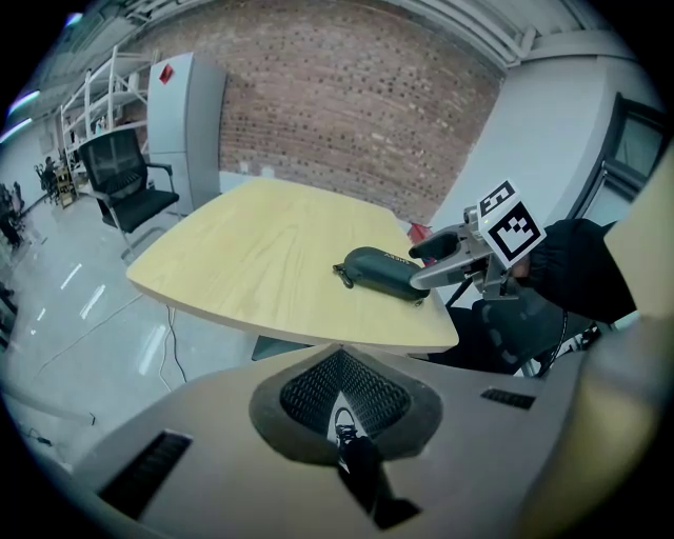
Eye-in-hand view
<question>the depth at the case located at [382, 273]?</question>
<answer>242 mm.</answer>
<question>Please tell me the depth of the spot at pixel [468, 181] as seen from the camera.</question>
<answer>1252 mm.</answer>
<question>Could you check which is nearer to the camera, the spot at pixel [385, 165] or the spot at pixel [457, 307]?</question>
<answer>The spot at pixel [457, 307].</answer>
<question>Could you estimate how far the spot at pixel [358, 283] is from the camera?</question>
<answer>265 mm.</answer>
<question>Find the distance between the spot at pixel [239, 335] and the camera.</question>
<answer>752 mm.</answer>
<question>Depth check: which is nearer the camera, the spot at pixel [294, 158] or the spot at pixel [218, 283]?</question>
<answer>The spot at pixel [218, 283].</answer>
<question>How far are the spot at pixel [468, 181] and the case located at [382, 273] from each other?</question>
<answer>1836 mm.</answer>
